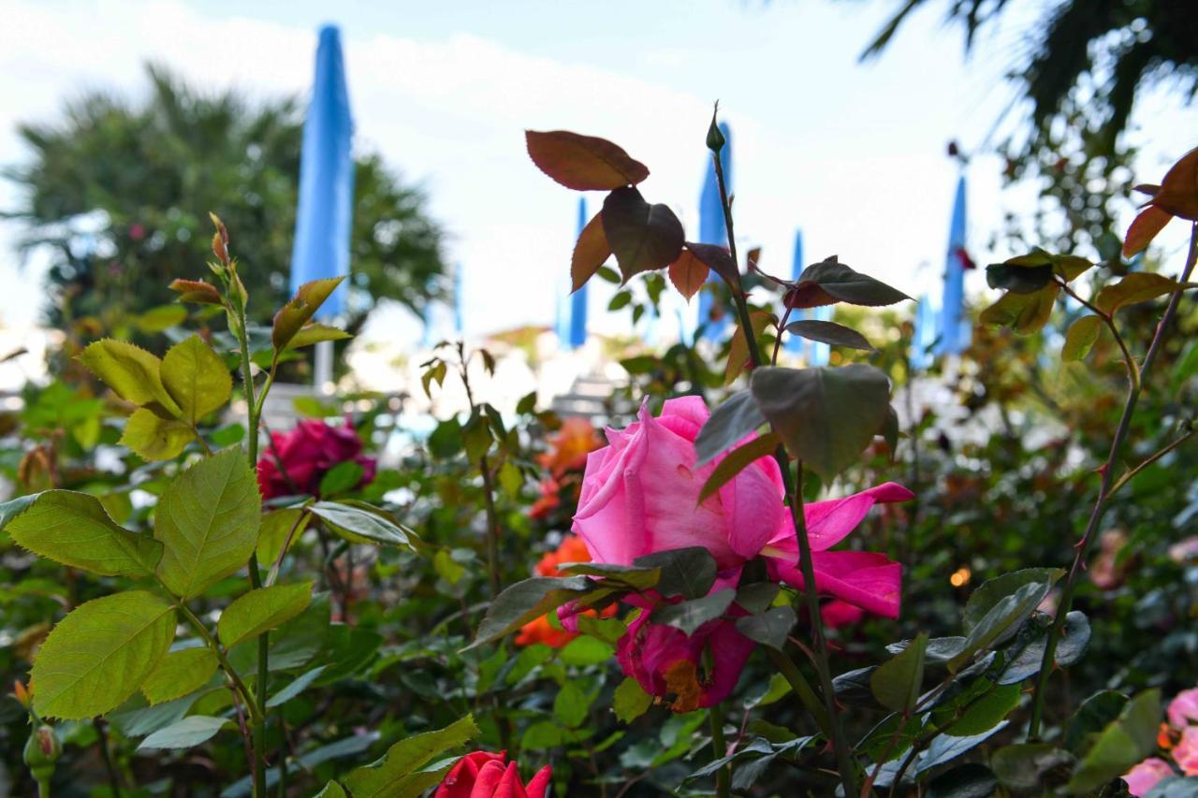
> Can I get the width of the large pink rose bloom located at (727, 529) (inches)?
Something like 4.3 in.
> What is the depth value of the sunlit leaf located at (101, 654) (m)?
About 0.493 m from the camera.
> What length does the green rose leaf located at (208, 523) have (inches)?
Somewhere around 2.1 in.
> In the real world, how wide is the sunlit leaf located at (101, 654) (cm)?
About 3.4 cm, judging by the image.
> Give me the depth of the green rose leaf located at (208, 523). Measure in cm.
I'd say 49.9 cm.
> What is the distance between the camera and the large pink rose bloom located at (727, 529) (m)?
Somewhere near 0.476 m.
